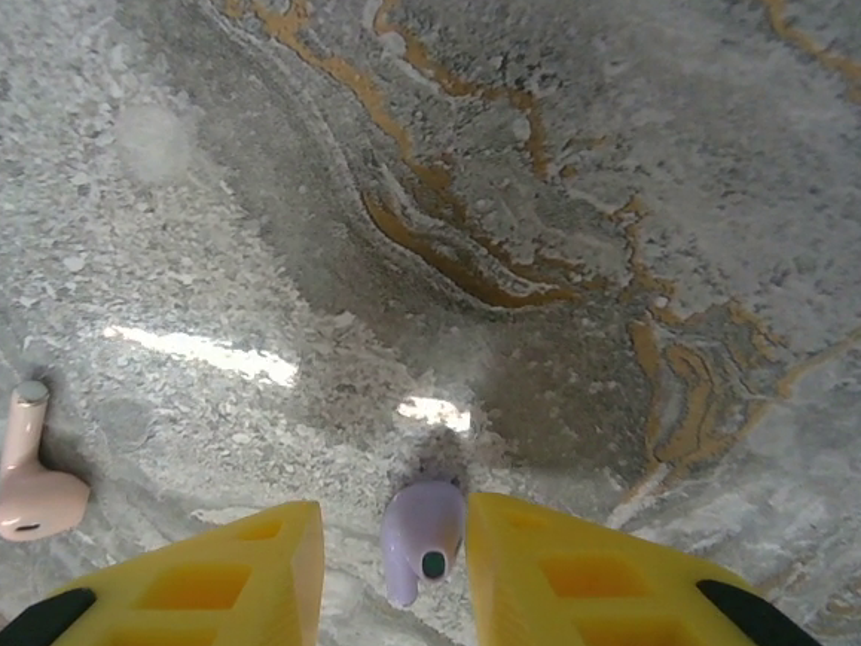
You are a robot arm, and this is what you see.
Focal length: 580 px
1. Give me the side offset to the lilac earbud near <423, 521>, measured from the fingertips.
Right by 0.5 cm
2. depth of the lilac earbud near <423, 521>
9.6 cm
